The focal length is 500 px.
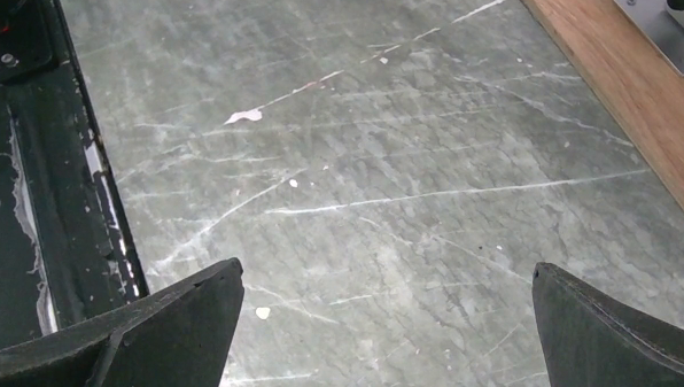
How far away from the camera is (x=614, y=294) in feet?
1.095

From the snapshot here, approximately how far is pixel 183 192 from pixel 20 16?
0.893ft

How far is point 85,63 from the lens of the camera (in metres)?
0.509

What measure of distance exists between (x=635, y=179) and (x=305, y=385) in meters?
0.295

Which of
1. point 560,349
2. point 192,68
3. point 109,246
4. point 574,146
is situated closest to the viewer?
point 560,349

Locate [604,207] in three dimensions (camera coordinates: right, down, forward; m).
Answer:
(0.203, 0.010, 0.363)

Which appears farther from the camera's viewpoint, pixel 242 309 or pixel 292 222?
pixel 292 222

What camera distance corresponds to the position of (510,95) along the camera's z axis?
1.377ft

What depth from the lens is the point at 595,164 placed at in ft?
1.244

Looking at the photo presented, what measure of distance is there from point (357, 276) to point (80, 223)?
23.2cm

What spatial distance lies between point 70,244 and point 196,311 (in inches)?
13.79

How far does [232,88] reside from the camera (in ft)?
1.538

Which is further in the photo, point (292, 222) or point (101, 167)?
point (101, 167)

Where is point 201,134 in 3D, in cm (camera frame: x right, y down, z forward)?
(-12.0, -5.0, 45.1)

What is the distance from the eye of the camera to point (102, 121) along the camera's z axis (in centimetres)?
47.5

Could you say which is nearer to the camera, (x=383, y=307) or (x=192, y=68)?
(x=383, y=307)

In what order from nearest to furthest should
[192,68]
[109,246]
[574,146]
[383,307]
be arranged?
[383,307] → [574,146] → [109,246] → [192,68]

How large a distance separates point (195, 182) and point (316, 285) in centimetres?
14.0

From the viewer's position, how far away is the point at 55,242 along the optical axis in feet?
1.390

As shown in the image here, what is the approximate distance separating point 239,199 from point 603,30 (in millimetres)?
347

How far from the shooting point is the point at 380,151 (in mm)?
416

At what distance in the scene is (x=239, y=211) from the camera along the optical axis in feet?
1.354

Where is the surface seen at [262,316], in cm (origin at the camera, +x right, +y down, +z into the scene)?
(-5.7, 9.0, 37.1)
